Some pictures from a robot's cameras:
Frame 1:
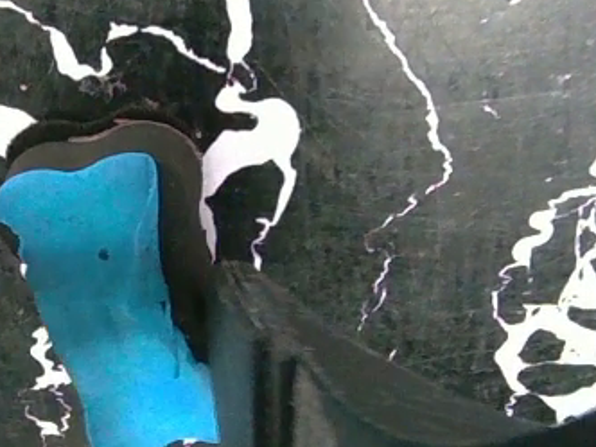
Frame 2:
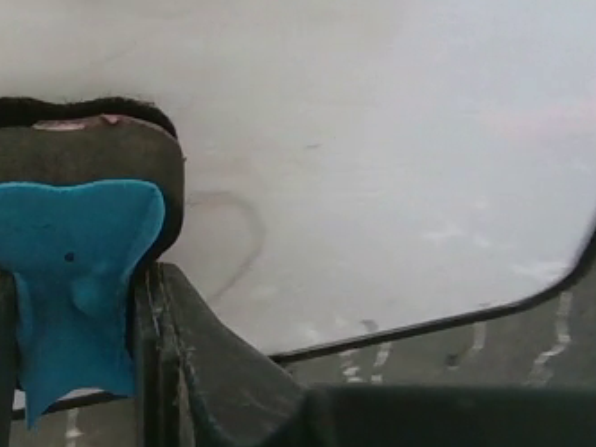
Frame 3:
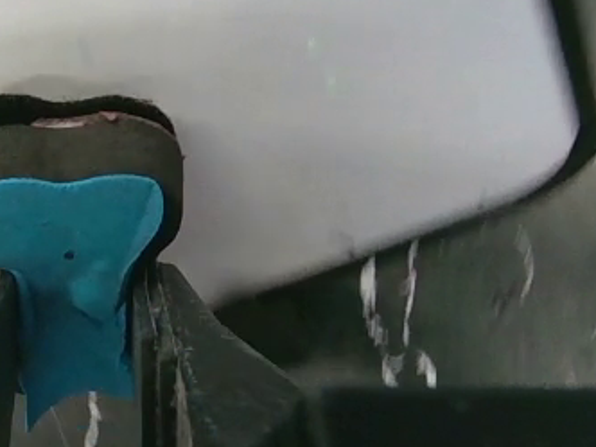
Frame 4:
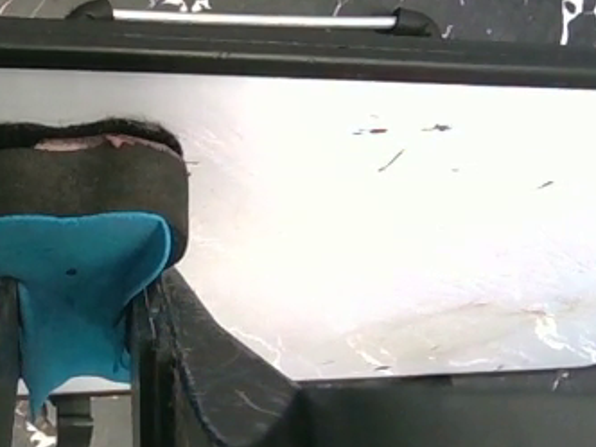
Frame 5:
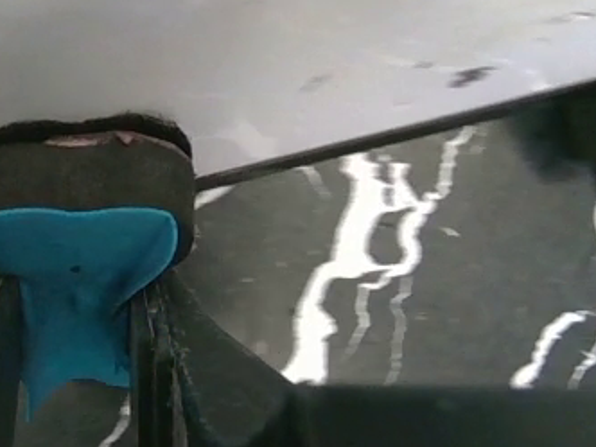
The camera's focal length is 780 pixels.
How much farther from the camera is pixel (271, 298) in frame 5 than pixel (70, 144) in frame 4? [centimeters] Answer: 7.2
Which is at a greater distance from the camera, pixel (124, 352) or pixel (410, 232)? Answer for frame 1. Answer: pixel (410, 232)
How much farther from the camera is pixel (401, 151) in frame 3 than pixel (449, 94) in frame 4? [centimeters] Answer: 4.1
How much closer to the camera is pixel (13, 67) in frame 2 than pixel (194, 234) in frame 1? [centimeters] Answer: 2.1
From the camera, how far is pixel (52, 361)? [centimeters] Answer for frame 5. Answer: 13.6
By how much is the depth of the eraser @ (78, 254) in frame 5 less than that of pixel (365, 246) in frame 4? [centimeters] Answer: 6.7
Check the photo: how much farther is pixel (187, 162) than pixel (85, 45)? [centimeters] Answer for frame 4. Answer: 3.5
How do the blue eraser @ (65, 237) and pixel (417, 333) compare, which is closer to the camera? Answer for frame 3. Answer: blue eraser @ (65, 237)
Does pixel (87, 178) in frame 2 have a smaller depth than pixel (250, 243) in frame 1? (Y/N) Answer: Y
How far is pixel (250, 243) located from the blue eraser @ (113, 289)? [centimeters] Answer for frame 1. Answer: 3.7
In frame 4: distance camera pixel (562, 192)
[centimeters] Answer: 17.9
